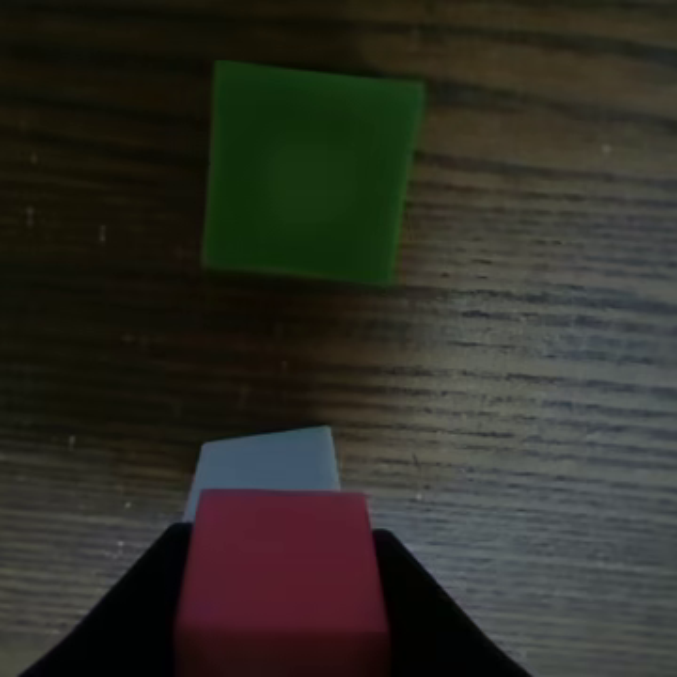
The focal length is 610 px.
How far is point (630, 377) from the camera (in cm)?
11.4
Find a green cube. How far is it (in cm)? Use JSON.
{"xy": [313, 130], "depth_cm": 7.5}
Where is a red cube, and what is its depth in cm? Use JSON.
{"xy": [279, 604], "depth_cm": 7.2}
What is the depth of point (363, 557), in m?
0.079
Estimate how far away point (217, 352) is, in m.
0.114
